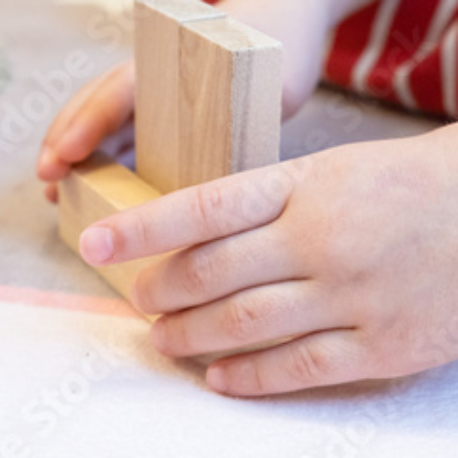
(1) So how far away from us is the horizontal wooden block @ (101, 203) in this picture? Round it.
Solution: 36 cm.
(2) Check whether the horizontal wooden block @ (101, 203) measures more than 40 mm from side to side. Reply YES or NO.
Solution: NO.
